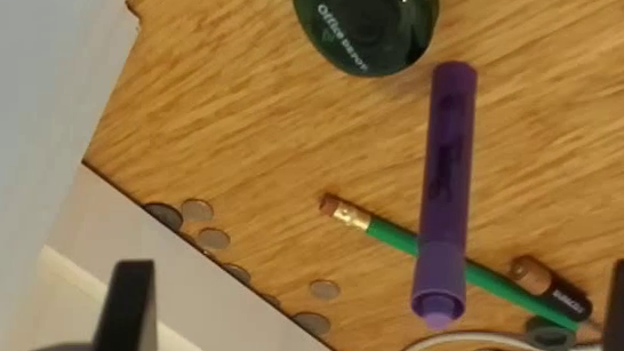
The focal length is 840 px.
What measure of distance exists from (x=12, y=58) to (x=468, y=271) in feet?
0.829

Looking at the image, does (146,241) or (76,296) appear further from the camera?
(146,241)

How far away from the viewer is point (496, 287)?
1.441 feet

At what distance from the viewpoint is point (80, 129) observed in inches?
12.05

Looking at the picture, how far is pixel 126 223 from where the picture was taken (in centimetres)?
43.5

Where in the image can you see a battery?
(551, 287)

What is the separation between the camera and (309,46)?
0.357 metres

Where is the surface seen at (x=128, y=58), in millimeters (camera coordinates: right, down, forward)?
(-83, -53, 375)

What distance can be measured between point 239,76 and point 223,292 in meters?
0.148

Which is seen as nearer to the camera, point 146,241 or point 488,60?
point 488,60

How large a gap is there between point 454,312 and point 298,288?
21.5 cm

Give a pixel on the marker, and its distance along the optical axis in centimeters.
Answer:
(447, 176), 30.7 centimeters

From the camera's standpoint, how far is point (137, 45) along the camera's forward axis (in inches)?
14.53

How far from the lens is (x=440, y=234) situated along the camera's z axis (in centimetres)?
29.1

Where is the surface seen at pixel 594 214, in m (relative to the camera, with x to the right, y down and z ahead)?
(0.129, 0.018, 0.403)

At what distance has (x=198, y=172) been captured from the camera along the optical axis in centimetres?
42.2

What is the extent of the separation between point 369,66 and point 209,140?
0.109m

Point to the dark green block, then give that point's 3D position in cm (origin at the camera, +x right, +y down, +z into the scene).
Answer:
[367, 6], at (2.0, -6.2, 31.4)

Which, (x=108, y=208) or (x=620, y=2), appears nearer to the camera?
(x=620, y=2)

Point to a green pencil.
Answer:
(402, 239)

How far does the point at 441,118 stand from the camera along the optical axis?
1.085ft
